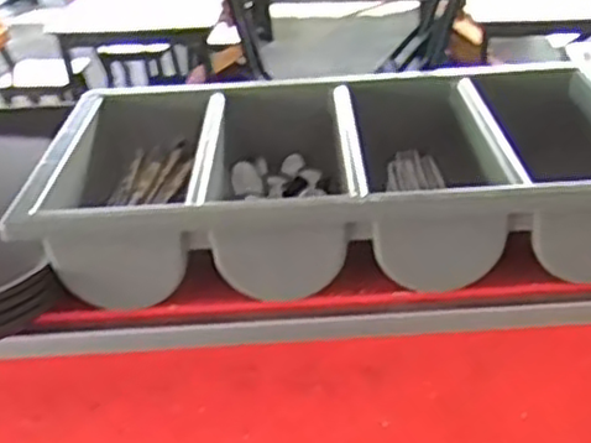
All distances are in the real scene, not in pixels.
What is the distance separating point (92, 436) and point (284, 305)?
22.9 cm

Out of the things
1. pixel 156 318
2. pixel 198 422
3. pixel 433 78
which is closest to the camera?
pixel 156 318

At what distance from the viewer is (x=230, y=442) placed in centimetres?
70.9

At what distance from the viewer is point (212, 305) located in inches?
24.54

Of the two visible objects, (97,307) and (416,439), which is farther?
(416,439)

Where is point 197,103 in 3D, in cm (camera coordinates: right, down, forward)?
(-9.8, -11.8, 81.7)

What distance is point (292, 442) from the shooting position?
27.84 inches

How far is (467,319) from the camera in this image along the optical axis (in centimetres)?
62.8

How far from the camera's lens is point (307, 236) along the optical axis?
57.9 cm

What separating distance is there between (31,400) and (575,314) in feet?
1.496

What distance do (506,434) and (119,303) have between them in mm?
366

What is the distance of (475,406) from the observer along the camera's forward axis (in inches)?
27.19

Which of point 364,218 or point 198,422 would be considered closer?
point 364,218

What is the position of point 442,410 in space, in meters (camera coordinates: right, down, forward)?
(0.128, 0.165, 0.692)

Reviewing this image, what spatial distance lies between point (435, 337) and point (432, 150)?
0.241 meters

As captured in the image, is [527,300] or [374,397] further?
[374,397]

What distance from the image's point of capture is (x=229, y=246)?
1.939 feet

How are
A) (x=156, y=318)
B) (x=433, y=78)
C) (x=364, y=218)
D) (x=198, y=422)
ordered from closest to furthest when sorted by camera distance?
(x=364, y=218) < (x=156, y=318) < (x=198, y=422) < (x=433, y=78)

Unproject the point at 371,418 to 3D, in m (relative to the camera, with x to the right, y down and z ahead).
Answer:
(0.066, 0.172, 0.693)

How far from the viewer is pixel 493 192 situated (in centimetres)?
56.5

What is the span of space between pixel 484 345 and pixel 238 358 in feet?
0.664

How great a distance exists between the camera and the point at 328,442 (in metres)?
0.707

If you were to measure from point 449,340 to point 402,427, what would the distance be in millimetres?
105
